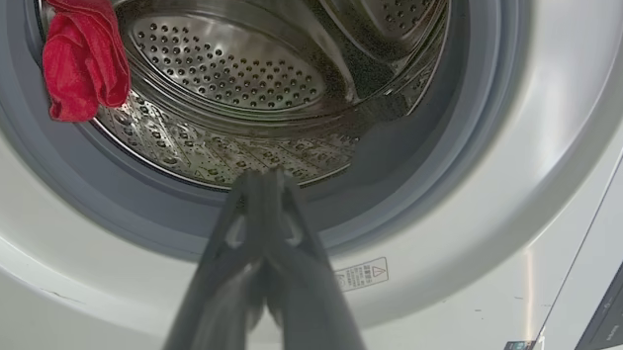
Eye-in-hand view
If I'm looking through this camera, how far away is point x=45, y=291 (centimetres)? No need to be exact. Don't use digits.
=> Thirty-nine centimetres
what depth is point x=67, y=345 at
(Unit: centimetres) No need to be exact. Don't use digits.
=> Forty-three centimetres
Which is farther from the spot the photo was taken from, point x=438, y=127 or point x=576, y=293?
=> Point x=576, y=293
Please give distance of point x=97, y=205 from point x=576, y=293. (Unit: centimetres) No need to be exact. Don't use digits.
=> Thirty-eight centimetres
